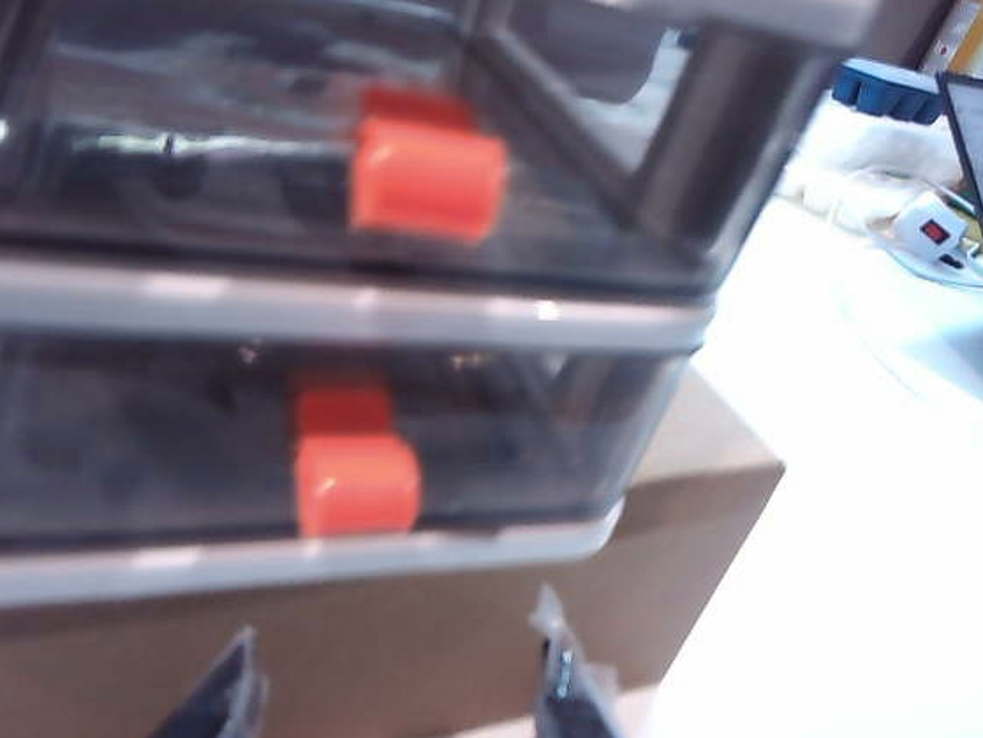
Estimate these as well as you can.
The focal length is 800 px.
left/right + up/down from the tool axis to the bottom drawer at column 46, row 439
In centimetres, please. Roughly is fine. Just the number. Count right and up as positive.
Answer: -5, 1
How far forward along the gripper's pointing direction does the bottom drawer at column 46, row 439 sit relative to the gripper's fingertips? In centimetres, please. Roughly is fine. Just the number.
Answer: 3
